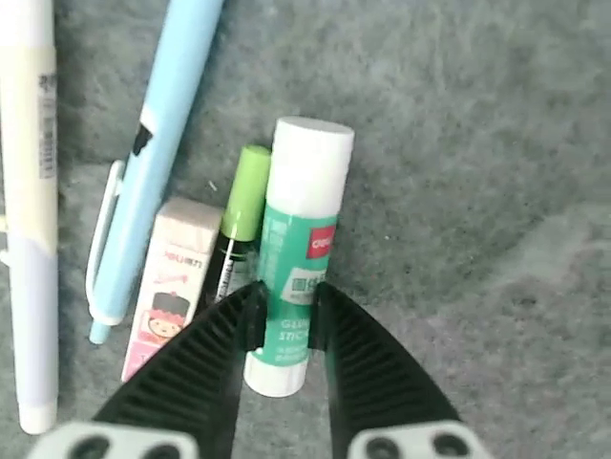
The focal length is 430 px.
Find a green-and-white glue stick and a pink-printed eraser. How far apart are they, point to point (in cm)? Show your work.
Green-and-white glue stick: at (298, 230), depth ≈ 11.5 cm
Pink-printed eraser: at (170, 273), depth ≈ 11.9 cm
Offset in the image plane ≈ 3.7 cm
Depth offset = 11.9 − 11.5 = 0.4 cm
Distance = √(offset in the image plane² + depth offset²) = √(3.7² + 0.4²) = 3.7 cm
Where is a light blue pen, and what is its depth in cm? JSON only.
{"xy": [158, 163], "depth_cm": 11.1}
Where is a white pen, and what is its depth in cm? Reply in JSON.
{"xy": [28, 191], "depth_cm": 11.6}
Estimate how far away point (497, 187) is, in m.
0.12
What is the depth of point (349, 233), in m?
0.13
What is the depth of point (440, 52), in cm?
11.0
